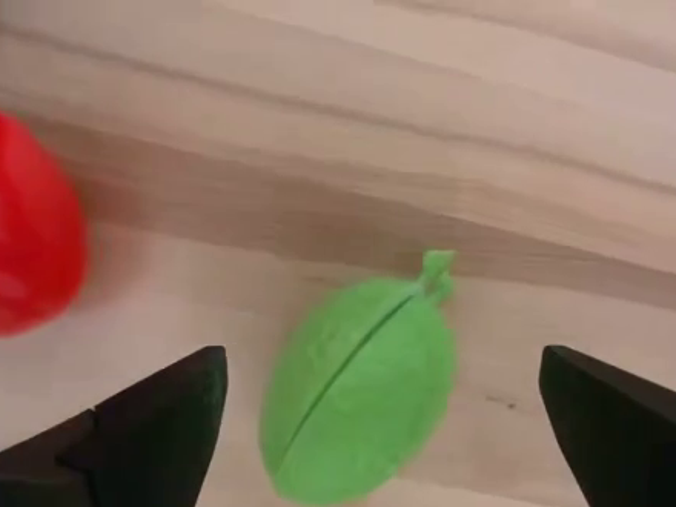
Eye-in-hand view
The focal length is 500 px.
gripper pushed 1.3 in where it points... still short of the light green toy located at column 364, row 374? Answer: No.
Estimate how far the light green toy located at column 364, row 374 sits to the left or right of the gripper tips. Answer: Left: 0.2 in.
